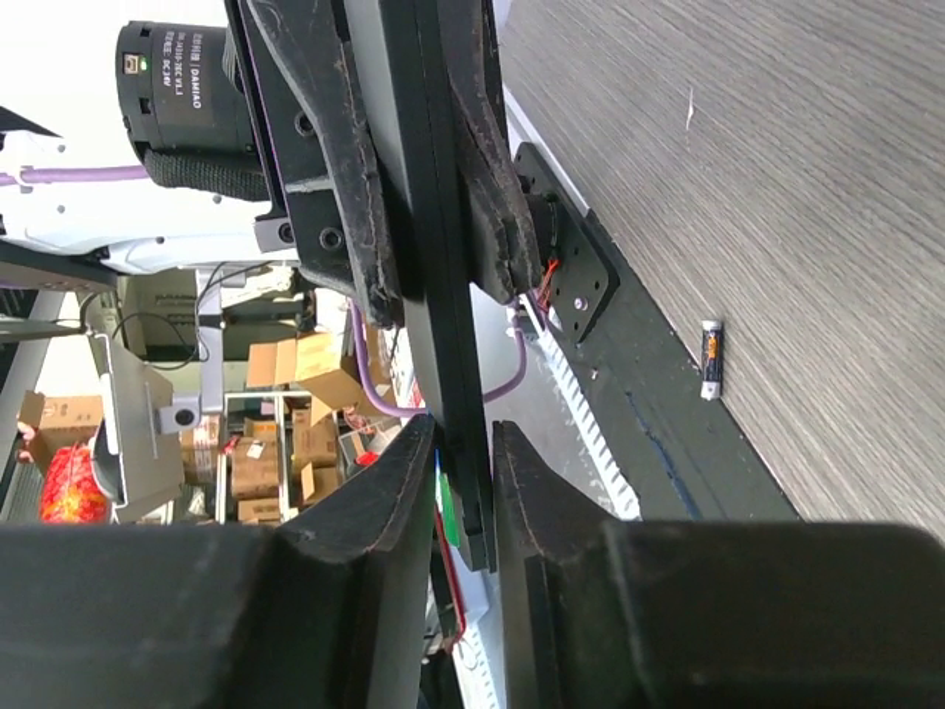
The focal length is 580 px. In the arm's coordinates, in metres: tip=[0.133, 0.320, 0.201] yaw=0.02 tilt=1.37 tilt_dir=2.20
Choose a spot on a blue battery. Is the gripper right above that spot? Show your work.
Blue battery: at (710, 325)
Where the gripper would land: (932, 417)
Gap right in the image ~ -0.103 m
Gap up in the image ~ 0.045 m
Image right, in the arm's axes = (cos(yaw), sin(yaw)) = (cos(0.02), sin(0.02)) = (1.000, 0.020)
Image up, in the arm's axes = (-sin(yaw), cos(yaw)) = (-0.020, 1.000)
Move = gap right * image right + gap up * image up = -0.103 * (1.000, 0.020) + 0.045 * (-0.020, 1.000) = (-0.104, 0.043) m
Goal = tip + move = (0.133, 0.320) + (-0.104, 0.043) = (0.029, 0.363) m
Distance to move = sqrt((-0.104)**2 + 0.043**2) = 0.113 m
Lined up (within 0.02 m)? 0.113 >= 0.02, so no
